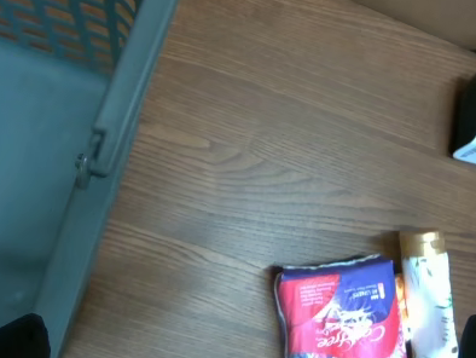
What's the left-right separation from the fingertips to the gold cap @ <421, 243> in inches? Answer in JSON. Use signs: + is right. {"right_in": 7.7}
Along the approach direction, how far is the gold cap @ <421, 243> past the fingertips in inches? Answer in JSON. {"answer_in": 11.9}
